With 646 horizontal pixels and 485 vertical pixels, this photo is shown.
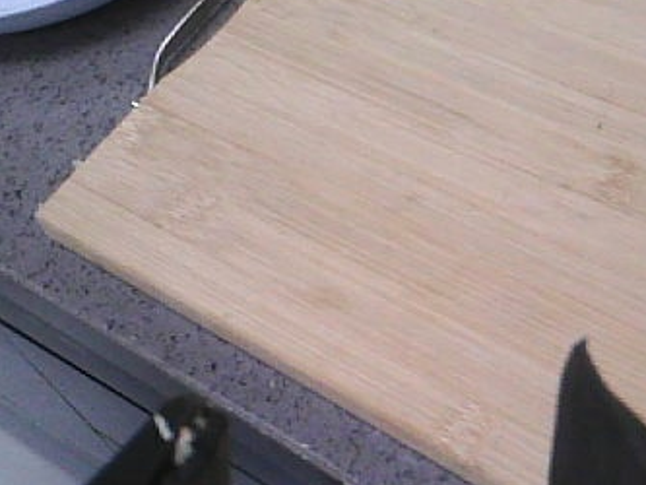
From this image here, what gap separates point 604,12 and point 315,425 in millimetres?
208

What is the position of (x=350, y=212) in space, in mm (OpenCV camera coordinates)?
(10, -11, 356)

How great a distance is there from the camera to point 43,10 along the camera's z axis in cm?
41.6

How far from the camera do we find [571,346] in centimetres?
31.7

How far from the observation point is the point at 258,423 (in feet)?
1.085

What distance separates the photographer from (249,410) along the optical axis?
0.334m

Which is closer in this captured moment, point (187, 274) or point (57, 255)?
point (187, 274)

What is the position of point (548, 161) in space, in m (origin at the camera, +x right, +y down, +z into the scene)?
(0.085, -0.030, 0.356)

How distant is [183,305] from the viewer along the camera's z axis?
0.348m

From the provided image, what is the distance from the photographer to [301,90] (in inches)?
15.36

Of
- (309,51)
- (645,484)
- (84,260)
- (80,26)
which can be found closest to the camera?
(645,484)

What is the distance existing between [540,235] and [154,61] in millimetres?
184

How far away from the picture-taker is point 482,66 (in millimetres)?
385

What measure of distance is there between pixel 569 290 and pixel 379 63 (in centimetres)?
12.8

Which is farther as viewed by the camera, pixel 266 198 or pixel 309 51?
pixel 309 51

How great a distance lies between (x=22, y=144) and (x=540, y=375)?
23.8 cm

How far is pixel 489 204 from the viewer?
35.0 cm

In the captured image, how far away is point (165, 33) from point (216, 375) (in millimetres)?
175

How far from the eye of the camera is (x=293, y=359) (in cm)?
32.9

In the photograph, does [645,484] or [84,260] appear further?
[84,260]

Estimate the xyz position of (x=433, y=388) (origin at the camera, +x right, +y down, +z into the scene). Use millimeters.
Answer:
(37, 48, 316)

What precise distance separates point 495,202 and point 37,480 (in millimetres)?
1009

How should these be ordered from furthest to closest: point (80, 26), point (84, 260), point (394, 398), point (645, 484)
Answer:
point (80, 26)
point (84, 260)
point (394, 398)
point (645, 484)
